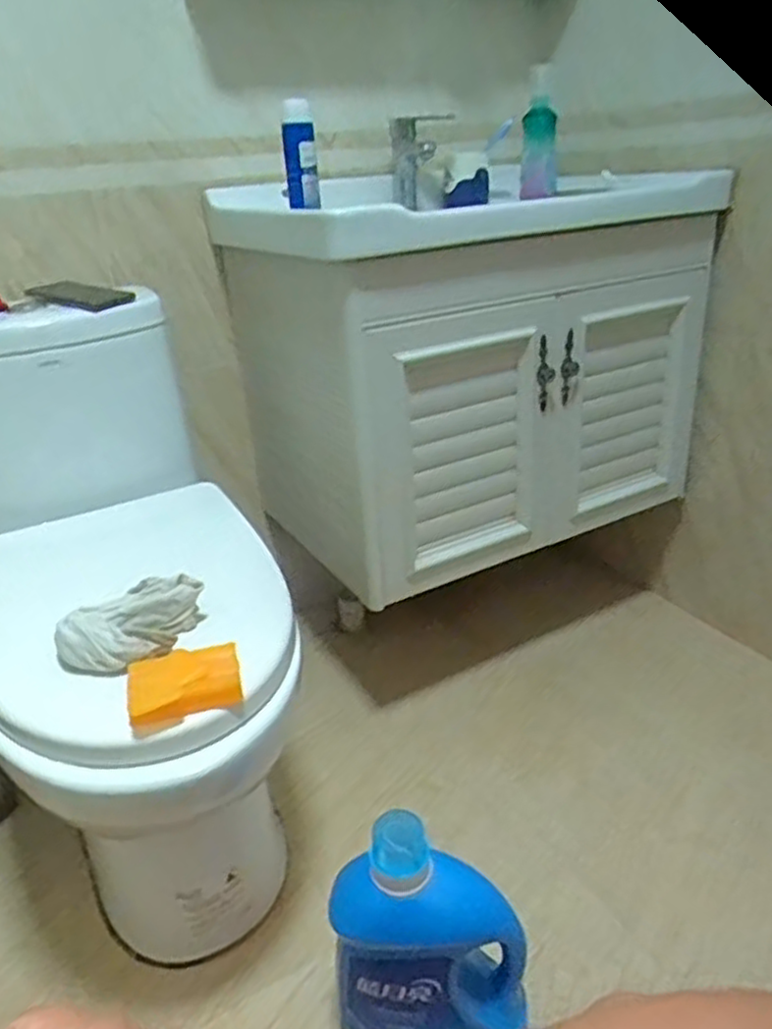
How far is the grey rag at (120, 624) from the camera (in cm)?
73.8
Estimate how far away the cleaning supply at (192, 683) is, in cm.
67.5
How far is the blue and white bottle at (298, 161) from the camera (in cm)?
101.3
